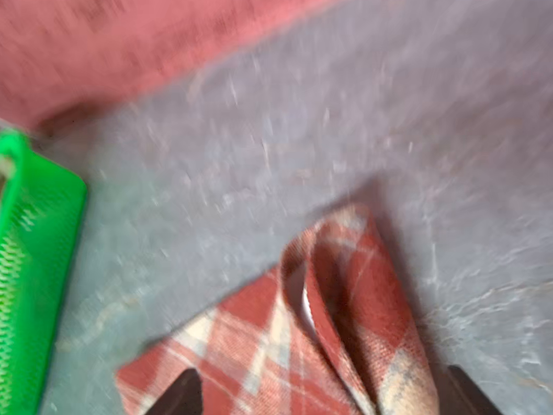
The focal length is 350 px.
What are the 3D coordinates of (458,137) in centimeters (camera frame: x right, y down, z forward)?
(12.0, -4.3, 21.9)

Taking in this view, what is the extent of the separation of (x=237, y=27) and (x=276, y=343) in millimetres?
321

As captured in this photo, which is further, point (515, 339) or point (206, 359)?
point (206, 359)

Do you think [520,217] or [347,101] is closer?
[520,217]

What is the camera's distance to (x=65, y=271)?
0.507 meters

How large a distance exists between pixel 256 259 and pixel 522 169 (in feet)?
0.686

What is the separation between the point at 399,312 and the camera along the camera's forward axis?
20.3 centimetres

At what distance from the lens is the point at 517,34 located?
20.6cm

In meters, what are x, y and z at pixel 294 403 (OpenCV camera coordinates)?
(0.014, 0.120, 0.238)

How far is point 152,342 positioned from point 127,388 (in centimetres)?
4.0

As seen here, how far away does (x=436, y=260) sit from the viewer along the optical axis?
21.5 centimetres

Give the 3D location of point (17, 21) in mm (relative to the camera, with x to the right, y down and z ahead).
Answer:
(-290, -199, 426)

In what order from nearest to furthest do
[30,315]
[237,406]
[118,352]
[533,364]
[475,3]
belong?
[533,364]
[475,3]
[237,406]
[118,352]
[30,315]

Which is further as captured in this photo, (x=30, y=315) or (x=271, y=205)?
(x=30, y=315)

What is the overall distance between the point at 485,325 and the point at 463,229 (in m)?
0.053

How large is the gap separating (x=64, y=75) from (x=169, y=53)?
6.78 inches

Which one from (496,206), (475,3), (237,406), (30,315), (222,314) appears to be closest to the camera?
(496,206)

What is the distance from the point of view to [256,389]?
26.8 cm

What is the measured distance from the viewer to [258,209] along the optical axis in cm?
32.1

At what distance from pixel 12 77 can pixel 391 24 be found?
541 millimetres

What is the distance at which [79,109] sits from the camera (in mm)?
619

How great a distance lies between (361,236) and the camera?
0.221m

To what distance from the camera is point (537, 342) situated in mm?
174
